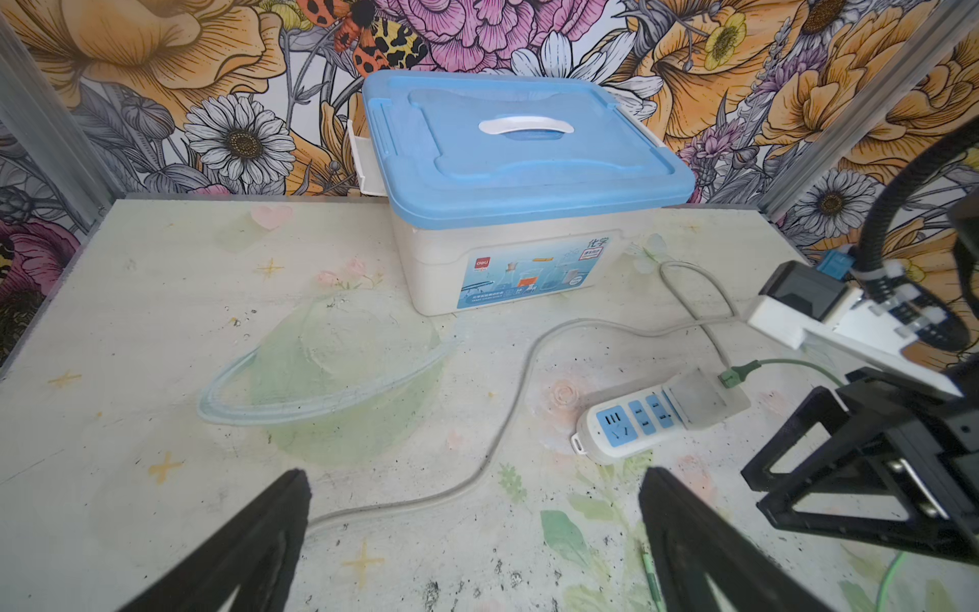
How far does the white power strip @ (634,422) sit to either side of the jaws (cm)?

right by 16.1 cm

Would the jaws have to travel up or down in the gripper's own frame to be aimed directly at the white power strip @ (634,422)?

down

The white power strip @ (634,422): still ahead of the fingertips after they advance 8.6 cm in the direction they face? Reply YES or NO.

YES

